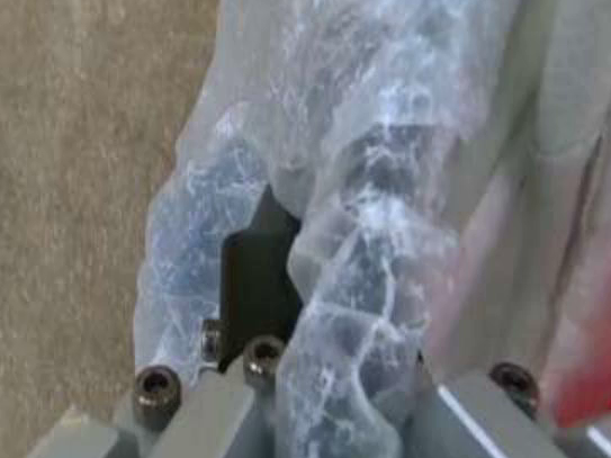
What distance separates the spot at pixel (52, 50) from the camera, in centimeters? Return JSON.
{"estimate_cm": 38.0}
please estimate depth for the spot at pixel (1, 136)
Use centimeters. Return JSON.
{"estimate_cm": 36.1}
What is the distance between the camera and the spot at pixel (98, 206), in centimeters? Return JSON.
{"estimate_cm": 36.6}
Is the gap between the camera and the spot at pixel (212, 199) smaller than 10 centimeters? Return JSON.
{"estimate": false}
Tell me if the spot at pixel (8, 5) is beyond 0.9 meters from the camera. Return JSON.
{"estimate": false}
